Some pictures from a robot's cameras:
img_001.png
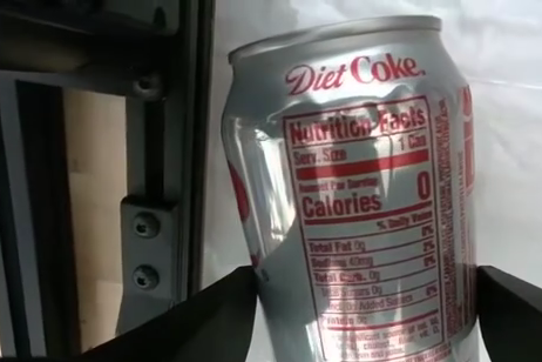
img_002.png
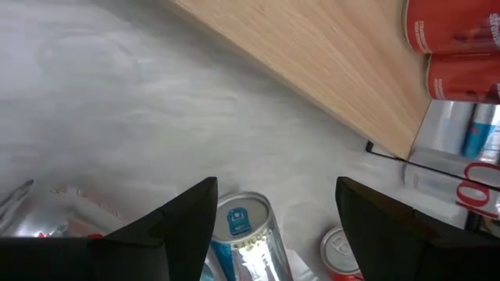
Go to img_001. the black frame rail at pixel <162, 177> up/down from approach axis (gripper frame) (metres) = 0.025 up
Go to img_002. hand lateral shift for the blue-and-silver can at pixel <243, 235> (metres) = 0.016 left
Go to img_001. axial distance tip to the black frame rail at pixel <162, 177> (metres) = 0.025
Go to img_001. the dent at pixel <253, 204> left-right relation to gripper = left
